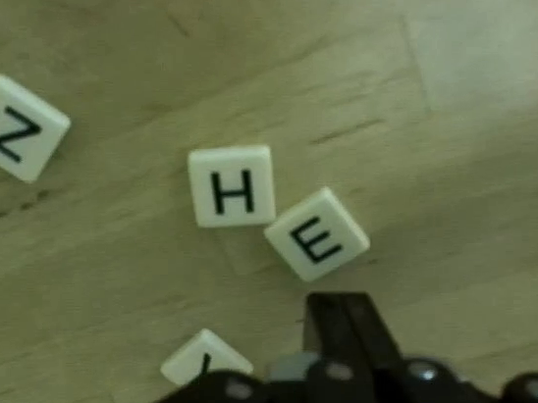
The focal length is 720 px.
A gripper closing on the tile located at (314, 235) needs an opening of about 0.02 meters.
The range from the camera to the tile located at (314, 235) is 0.17 meters.
